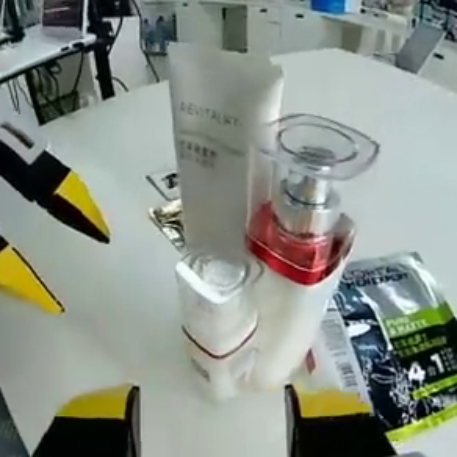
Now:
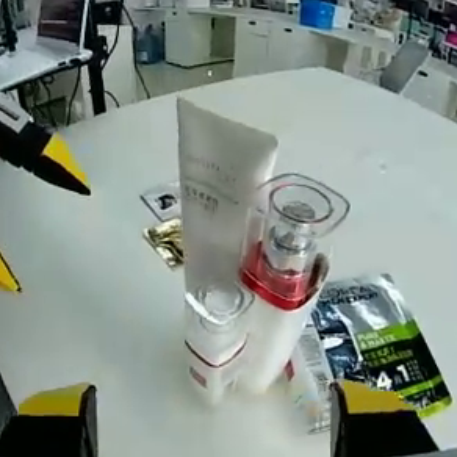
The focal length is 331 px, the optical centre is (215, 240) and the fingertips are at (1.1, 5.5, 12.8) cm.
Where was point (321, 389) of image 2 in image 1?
[348, 383]
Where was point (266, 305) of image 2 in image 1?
[280, 279]
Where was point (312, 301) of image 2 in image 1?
[334, 277]
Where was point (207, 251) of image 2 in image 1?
[206, 215]
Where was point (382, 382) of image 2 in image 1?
[414, 374]
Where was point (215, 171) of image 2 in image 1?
[211, 119]
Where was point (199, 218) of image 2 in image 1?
[196, 177]
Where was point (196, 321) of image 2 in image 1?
[194, 301]
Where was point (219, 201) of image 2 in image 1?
[218, 153]
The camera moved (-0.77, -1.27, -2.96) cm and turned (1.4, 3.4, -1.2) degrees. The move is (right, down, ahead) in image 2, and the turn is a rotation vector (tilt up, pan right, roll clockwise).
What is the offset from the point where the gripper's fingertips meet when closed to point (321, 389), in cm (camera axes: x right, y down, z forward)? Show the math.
In image 1: (348, 383)
Lens distortion: too large to triangulate
Estimated depth ~ 20.6 cm
Right of the camera ~ 7.5 cm
Down from the camera ~ 10.4 cm
From the fingertips = (right, down, depth) - fingertips = (7.5, 10.4, 20.6) - (1.1, 5.5, 12.8) = (6.4, 4.9, 7.8) cm
Is that point where the fingertips would close? no
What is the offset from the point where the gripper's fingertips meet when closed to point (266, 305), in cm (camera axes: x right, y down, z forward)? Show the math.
In image 1: (280, 279)
Lens distortion: small
With the camera's turn undone = (280, 279) rotated by (-1.4, -3.4, 1.2) degrees = (259, 288)
Shift in y = 288 - 305 = -17 px
Pixels from centre = 288 - 240 = 48 px
Depth = (focal length * move down - pixels from centre * move ahead) / shift = (331 * (-1.27) - 48 * (-2.96)) / (-17) = (-420.37 - (-142.08)) / (-17) = -278.29 / (-17) = 16.4 cm
Right of the camera = (x - centre x) * depth / focal length = (266 - 215) * 16.4 / 331 = 2.5 cm
Down from the camera = (y - centre y) * depth / focal length = (305 - 240) * 16.4 / 331 = 3.2 cm
From the fingertips = (right, down, depth) - fingertips = (2.5, 3.2, 16.4) - (1.1, 5.5, 12.8) = (1.4, -2.3, 3.6) cm
Is that point where the fingertips would close? no
